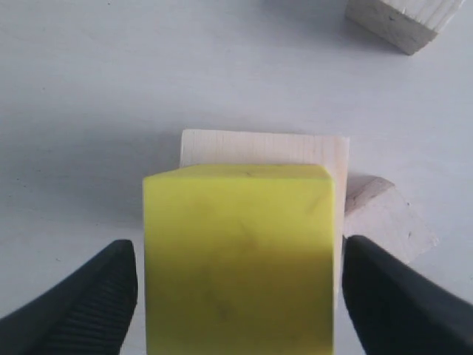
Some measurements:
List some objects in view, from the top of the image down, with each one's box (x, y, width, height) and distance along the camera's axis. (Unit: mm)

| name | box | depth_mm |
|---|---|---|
| wooden block | [346, 0, 118, 55] | 188 |
| wooden block | [180, 129, 169, 171] | 175 |
| wooden block | [344, 178, 94, 85] | 201 |

